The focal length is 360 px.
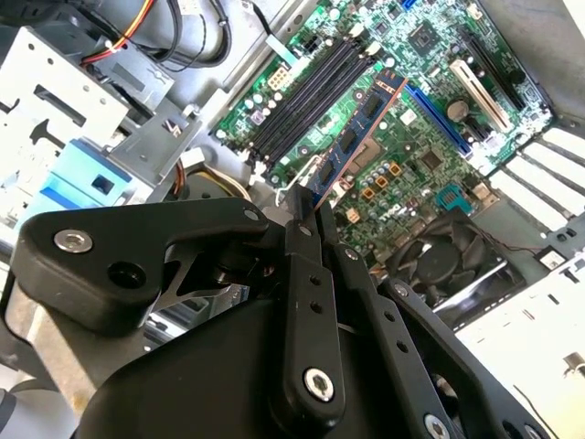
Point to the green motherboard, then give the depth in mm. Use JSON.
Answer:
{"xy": [430, 138], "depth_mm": 364}

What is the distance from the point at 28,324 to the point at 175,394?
0.04 m

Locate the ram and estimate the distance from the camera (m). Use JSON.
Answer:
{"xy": [361, 127], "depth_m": 0.146}

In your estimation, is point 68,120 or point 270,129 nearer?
point 68,120

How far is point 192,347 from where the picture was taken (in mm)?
67

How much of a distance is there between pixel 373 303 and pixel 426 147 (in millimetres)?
313

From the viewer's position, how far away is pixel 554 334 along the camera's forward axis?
533 mm

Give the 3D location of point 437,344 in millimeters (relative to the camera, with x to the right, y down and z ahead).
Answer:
(39, 34, 96)

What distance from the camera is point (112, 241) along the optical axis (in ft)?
0.25

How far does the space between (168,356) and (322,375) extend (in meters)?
0.03

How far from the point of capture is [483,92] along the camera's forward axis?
1.080ft

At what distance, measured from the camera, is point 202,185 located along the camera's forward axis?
395mm

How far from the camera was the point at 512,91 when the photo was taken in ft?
1.10

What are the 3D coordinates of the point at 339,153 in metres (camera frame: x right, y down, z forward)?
(0.020, -0.027, 0.150)

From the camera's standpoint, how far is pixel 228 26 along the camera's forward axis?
316 millimetres

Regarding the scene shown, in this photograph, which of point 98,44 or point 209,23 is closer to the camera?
point 98,44

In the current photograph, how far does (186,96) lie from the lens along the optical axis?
35.2cm

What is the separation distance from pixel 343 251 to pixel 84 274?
8.1cm

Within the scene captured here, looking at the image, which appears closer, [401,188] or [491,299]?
[491,299]
